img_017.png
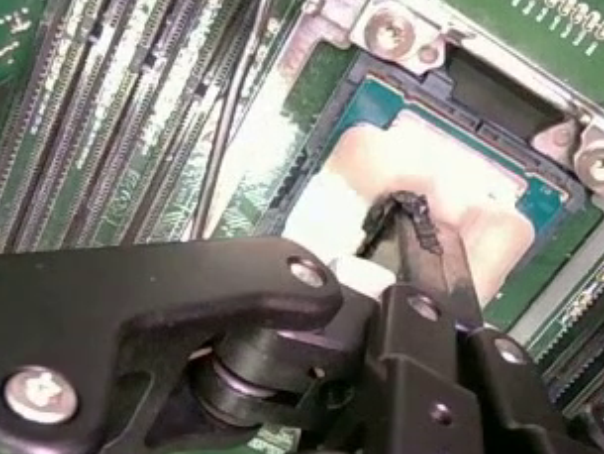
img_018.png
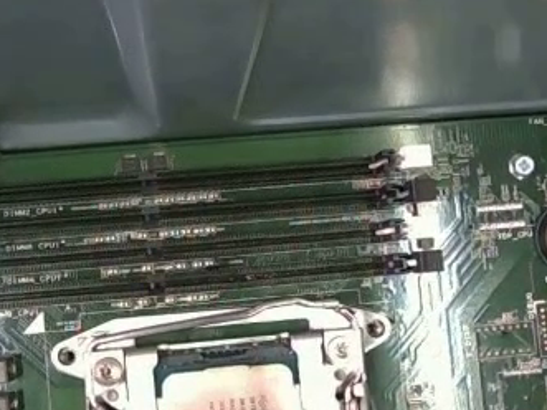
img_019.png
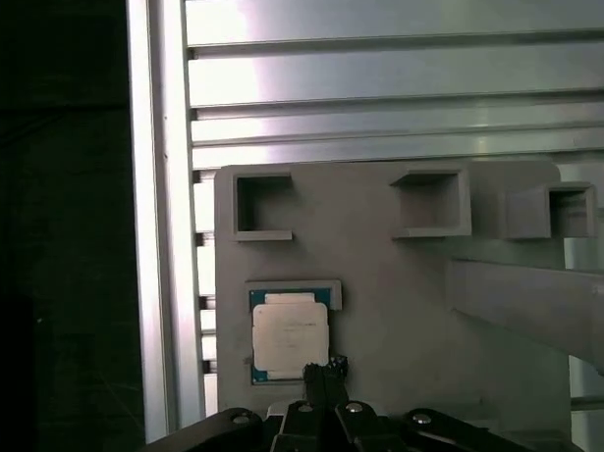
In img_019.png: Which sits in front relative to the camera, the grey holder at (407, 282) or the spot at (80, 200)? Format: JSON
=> {"value": "grey holder at (407, 282)"}
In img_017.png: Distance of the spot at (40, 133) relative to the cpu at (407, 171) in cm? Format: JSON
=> {"value_cm": 7.0}
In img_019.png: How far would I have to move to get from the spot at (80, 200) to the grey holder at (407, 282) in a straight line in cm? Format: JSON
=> {"value_cm": 107.0}
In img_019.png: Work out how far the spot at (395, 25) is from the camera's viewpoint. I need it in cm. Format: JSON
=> {"value_cm": 25.3}
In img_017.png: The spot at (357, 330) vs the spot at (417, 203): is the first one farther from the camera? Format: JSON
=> {"value": false}
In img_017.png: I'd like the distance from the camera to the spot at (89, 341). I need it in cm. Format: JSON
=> {"value_cm": 8.3}
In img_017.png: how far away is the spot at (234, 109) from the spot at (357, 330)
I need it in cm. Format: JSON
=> {"value_cm": 5.4}
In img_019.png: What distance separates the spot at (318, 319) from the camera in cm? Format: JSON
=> {"value_cm": 22.2}
